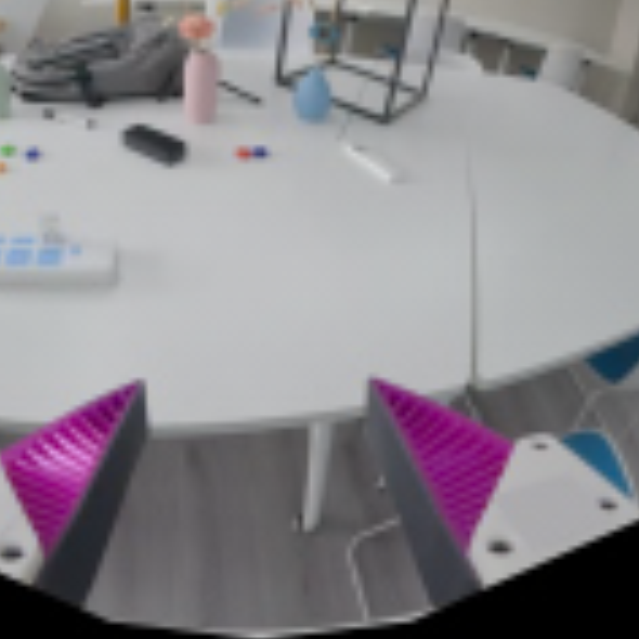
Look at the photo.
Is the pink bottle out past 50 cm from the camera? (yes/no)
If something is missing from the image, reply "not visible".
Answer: Yes
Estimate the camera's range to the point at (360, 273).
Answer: About 68.3 cm
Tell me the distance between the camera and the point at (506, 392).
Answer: About 167.5 cm
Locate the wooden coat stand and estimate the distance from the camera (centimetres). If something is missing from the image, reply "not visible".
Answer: not visible
